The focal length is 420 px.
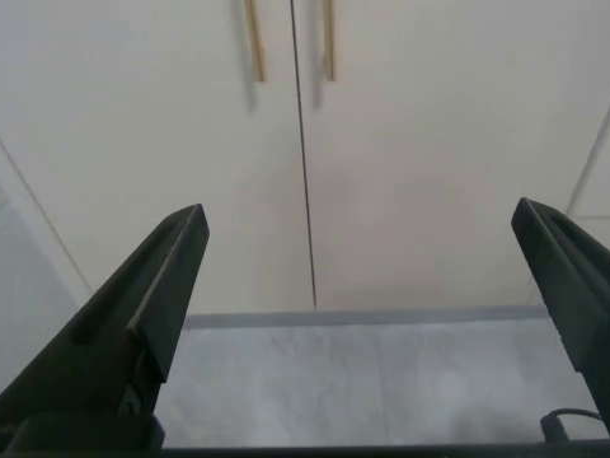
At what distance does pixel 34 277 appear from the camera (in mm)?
630

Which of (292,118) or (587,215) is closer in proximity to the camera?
(292,118)

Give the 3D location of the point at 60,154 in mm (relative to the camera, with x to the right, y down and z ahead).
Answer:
(-304, -93, 536)

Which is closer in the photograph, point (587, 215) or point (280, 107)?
point (280, 107)

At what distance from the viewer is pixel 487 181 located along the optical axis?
54.7cm

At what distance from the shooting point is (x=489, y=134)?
0.504 m

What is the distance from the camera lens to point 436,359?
0.748 m

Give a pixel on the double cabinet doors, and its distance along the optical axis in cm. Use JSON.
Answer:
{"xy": [306, 152], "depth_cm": 52.4}

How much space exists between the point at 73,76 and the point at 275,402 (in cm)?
56.9

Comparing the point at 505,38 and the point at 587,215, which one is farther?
the point at 587,215

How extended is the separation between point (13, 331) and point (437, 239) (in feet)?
2.038

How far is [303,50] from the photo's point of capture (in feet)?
1.465

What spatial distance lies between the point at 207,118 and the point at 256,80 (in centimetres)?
7.6

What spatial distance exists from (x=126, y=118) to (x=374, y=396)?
577mm

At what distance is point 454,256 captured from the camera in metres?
0.636

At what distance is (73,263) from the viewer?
64.7cm

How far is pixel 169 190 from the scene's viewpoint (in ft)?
1.852

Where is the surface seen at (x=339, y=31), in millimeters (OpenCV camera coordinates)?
(37, -207, 433)
